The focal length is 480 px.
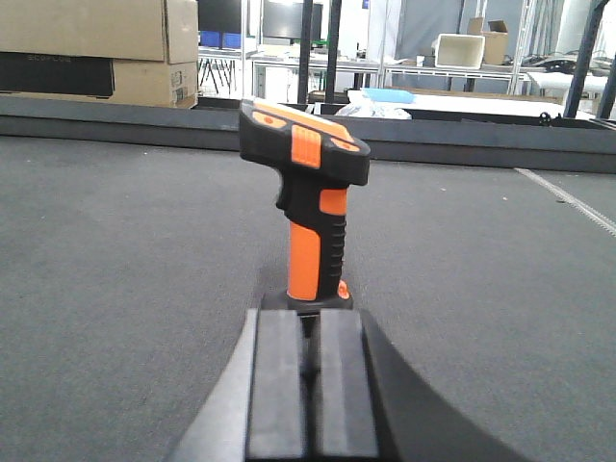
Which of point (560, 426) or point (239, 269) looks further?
point (239, 269)

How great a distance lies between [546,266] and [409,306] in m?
0.203

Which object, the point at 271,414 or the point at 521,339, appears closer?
the point at 271,414

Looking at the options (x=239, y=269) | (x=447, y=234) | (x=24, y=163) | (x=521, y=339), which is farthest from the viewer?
(x=24, y=163)

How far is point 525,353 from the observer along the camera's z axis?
38.6cm

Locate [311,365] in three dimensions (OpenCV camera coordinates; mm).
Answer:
(1, 29, 95)

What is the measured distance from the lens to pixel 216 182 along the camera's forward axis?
77.6 cm

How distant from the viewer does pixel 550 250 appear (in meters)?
0.586

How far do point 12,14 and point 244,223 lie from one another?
692 mm

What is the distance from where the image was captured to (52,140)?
0.974m

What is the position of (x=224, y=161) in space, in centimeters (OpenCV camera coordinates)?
(-15.8, -10.6, 89.4)

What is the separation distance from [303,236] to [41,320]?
0.229 meters

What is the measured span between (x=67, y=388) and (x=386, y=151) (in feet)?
2.478

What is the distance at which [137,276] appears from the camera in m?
0.473

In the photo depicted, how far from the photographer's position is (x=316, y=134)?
0.331 m

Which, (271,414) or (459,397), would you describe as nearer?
(271,414)

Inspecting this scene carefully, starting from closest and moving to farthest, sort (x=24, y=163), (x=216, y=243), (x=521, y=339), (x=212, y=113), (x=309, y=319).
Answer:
(x=309, y=319)
(x=521, y=339)
(x=216, y=243)
(x=24, y=163)
(x=212, y=113)

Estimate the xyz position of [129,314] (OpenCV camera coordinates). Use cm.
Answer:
(-15.4, 8.4, 41.2)

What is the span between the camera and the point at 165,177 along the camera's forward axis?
78.3cm

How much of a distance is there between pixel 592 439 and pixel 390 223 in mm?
369

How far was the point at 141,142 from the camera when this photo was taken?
0.974 meters

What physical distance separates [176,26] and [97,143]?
0.295 m

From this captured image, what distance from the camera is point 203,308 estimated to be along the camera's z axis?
42.6cm
